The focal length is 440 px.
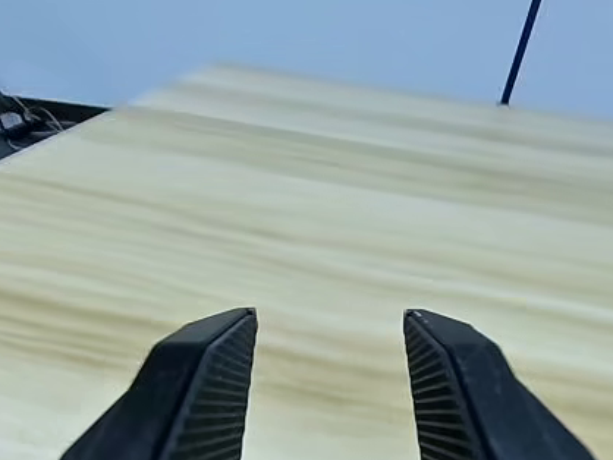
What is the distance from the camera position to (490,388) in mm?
60

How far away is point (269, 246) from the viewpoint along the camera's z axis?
12.02 inches

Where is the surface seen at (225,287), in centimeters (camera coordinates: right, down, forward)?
(-4.8, 3.4, 26.3)

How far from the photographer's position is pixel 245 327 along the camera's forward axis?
90 mm

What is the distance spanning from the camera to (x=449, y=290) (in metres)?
0.272

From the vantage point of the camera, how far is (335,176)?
1.372 ft

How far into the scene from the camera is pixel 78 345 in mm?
218

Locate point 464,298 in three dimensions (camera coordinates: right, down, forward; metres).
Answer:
(0.098, 0.042, 0.266)

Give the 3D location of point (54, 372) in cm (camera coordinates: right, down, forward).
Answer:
(-11.3, 6.5, 20.3)

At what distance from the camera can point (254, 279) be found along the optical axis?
272 mm

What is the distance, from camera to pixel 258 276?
27.5 centimetres

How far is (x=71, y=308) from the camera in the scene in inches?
9.51
